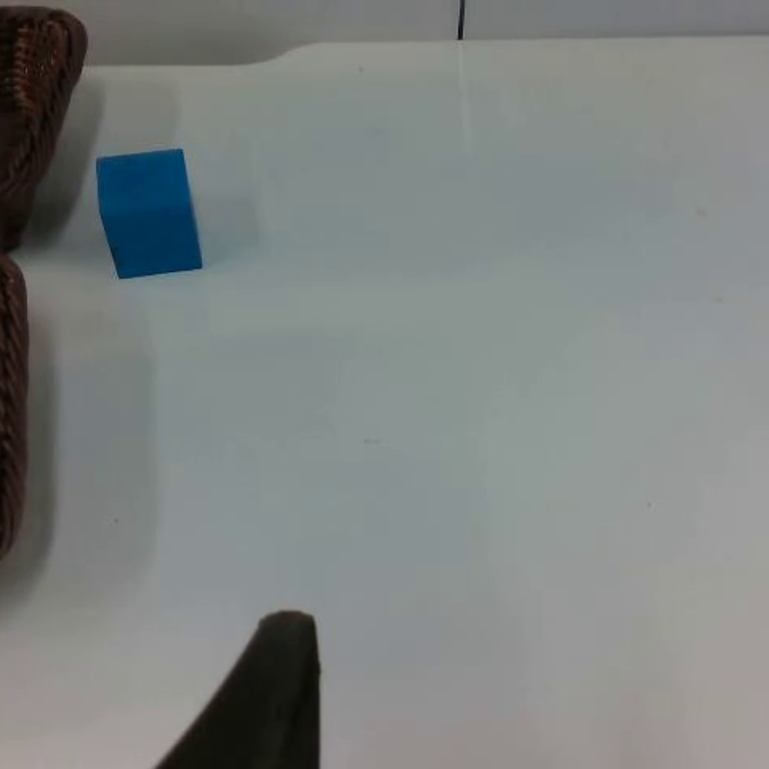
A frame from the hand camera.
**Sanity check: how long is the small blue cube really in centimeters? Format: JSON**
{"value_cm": 6.8}

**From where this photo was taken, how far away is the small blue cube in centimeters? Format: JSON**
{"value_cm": 53.0}

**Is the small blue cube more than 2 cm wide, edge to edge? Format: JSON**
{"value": true}

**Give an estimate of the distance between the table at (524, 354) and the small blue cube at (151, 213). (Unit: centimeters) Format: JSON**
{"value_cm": 21.5}

